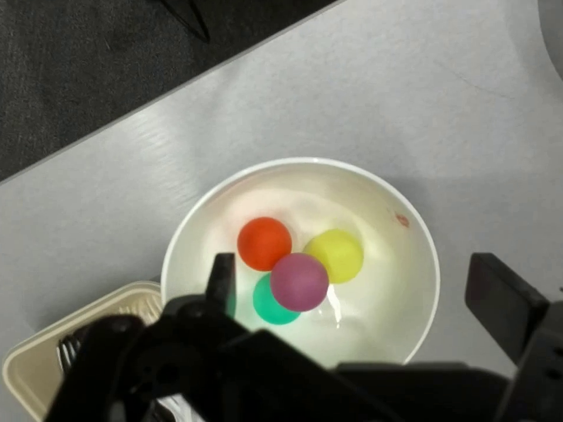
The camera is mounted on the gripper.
| farther item, pixel (53, 92) vs the bowl at pixel (399, 281) | pixel (53, 92) |
| the table at pixel (475, 140) camera range | 33.0 cm |
| the purple ball at pixel (299, 282) compared to pixel (76, 22), nearer | the purple ball at pixel (299, 282) |
| pixel (153, 309) depth | 34.8 cm |
